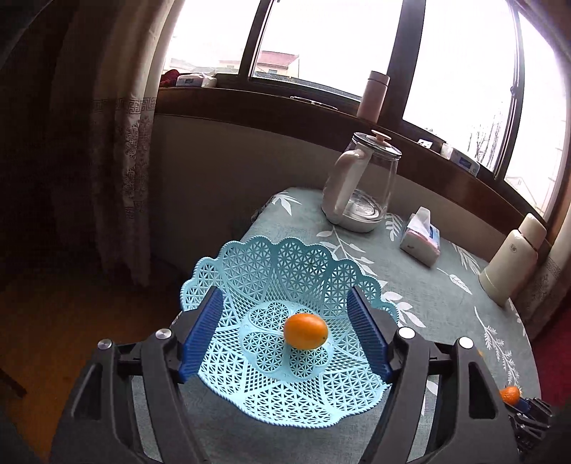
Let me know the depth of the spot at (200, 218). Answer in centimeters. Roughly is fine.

As far as I can tell, the spot at (200, 218) is 83 centimetres from the camera.

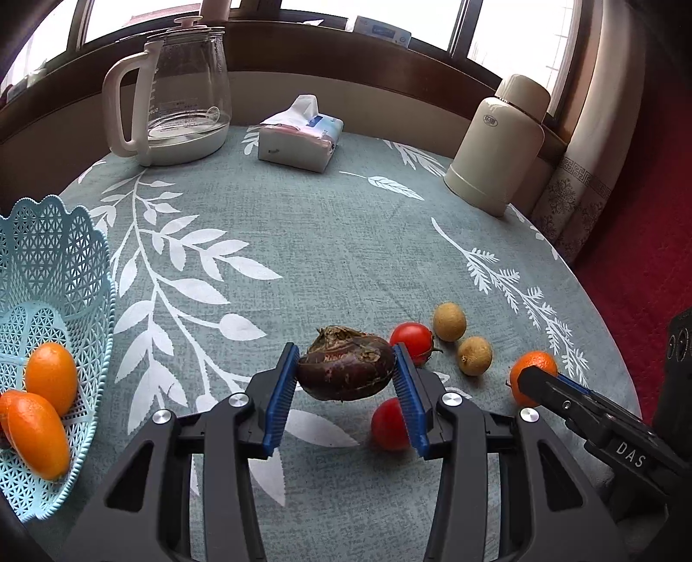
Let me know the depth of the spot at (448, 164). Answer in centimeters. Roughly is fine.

As far as I can tell, the spot at (448, 164) is 49 centimetres from the camera.

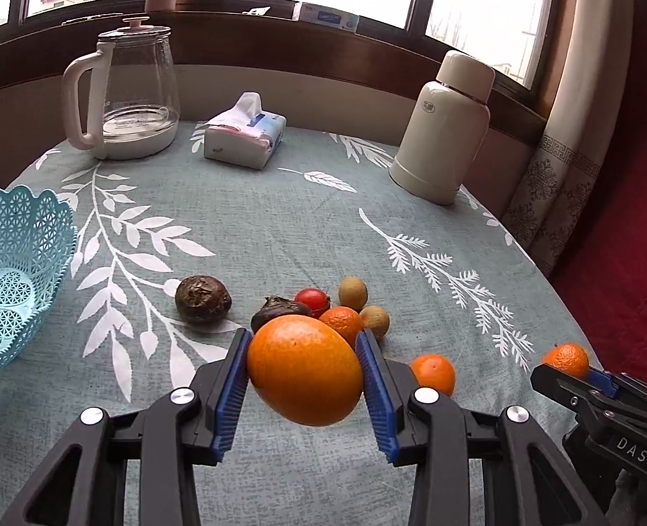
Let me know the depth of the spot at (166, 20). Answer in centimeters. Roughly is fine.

As far as I can tell, the spot at (166, 20) is 41 centimetres from the camera.

